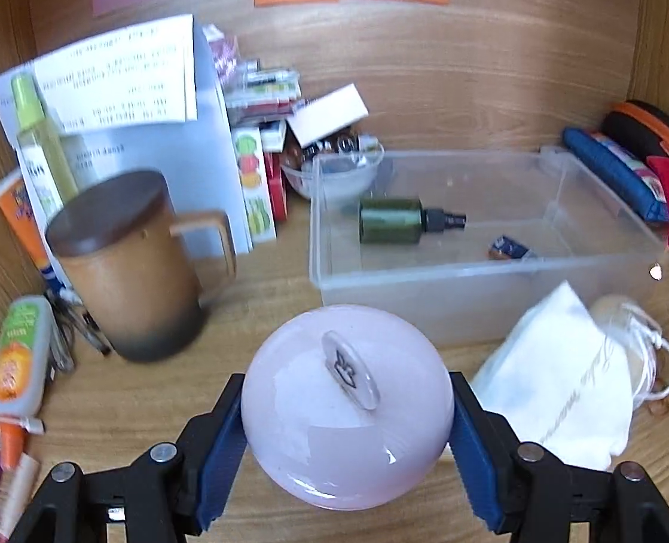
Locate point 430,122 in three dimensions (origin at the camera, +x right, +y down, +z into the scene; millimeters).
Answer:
(115, -182, 409)

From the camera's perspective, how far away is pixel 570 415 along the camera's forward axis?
138mm

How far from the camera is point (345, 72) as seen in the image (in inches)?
14.21

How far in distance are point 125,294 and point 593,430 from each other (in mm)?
268

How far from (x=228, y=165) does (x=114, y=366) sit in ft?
0.605

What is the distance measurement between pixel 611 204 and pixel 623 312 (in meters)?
0.134

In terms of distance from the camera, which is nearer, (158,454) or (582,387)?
(158,454)

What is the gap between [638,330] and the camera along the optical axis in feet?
0.491

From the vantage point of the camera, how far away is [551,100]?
396 millimetres

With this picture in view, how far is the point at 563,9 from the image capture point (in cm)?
30.7

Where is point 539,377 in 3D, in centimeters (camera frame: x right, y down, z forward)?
(9.8, 5.0, 15.0)

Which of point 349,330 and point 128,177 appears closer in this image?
point 349,330

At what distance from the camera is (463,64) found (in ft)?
1.193

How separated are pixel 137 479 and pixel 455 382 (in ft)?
0.291

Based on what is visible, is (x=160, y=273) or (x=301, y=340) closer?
(x=301, y=340)

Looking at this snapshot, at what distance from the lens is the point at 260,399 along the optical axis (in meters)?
0.087

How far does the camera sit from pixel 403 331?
9.8 cm

